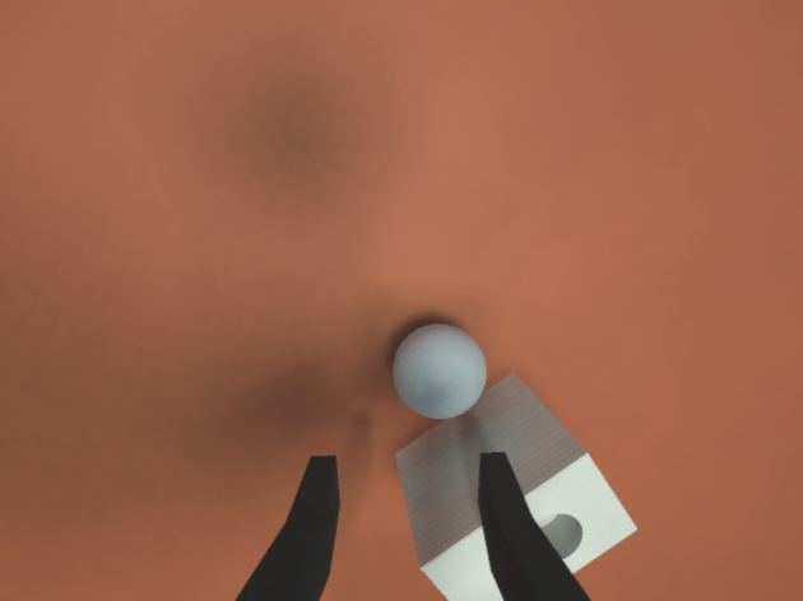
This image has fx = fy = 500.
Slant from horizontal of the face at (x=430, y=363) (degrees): 38
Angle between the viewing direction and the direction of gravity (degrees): 16
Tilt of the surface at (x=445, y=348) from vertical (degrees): 40
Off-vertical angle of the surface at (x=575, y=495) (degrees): 90
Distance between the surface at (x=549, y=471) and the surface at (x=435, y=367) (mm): 55
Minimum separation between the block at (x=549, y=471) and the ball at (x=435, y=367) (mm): 12
